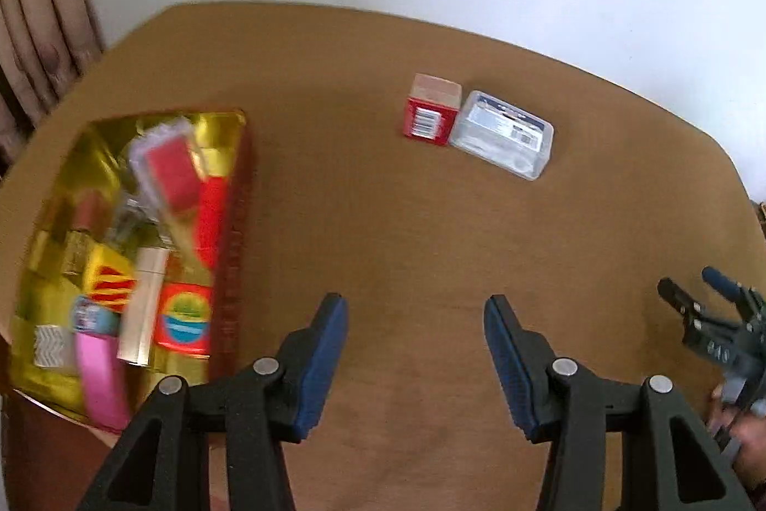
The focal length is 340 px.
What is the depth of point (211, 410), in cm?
6.0
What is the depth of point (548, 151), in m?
0.282
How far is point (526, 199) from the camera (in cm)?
28.8
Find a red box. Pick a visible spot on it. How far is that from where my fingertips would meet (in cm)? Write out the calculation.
Where the fingertips would meet: at (415, 295), depth ≈ 13.1 cm
Red box: at (434, 98), depth ≈ 27.4 cm
Forward = object depth - fingertip depth = 27.4 - 13.1 = 14.3 cm
Right of the fingertips ≈ 1.5 cm
Down from the fingertips ≈ -12.5 cm
Distance = sqrt(forward^2 + right^2 + down^2) = sqrt(14.3^2 + 1.5^2 + (-12.5)^2) = 19.1 cm
